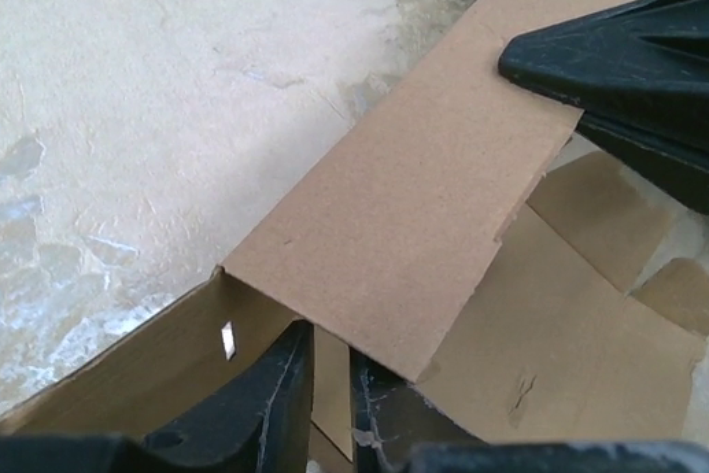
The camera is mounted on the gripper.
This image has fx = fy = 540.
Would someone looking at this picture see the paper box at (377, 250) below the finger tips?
No
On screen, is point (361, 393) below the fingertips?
Yes
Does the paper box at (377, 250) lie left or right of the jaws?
Right
